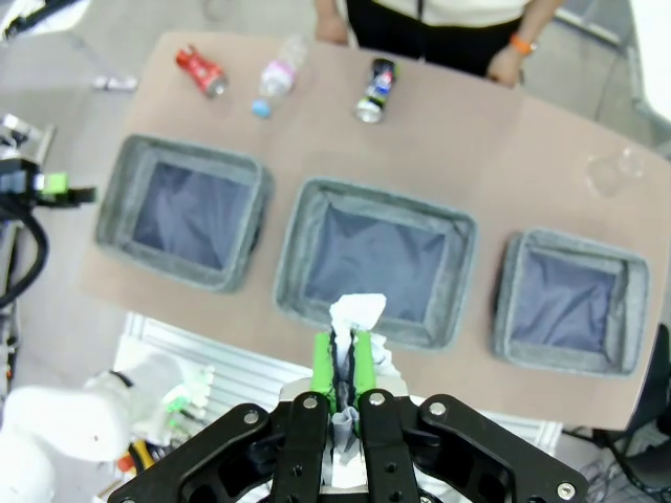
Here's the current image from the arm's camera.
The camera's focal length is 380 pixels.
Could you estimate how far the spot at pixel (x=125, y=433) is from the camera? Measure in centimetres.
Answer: 48.4 cm
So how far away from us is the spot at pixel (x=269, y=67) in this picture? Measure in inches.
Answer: 24.7 in
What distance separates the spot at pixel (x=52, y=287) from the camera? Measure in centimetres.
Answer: 161.0 cm
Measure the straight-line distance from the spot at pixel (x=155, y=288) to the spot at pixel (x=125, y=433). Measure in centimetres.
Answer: 28.0 cm
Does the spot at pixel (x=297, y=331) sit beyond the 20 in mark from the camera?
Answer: yes
